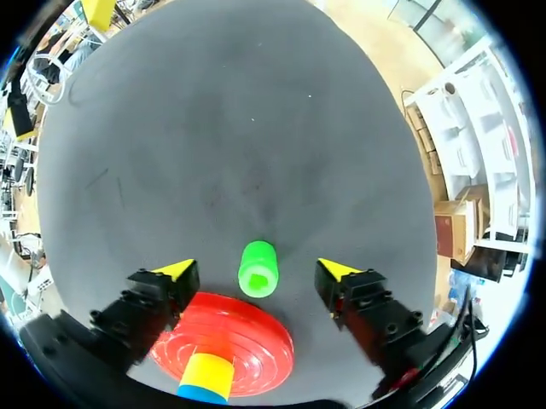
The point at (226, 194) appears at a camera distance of 15.1 centimetres.
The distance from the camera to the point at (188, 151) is 15.2 centimetres.
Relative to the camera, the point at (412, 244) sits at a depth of 15.0 centimetres.
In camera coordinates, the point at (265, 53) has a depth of 15.4 centimetres.
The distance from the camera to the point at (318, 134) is 15.2 centimetres.
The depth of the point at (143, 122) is 15.2 centimetres.
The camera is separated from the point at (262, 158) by 15.2 centimetres.
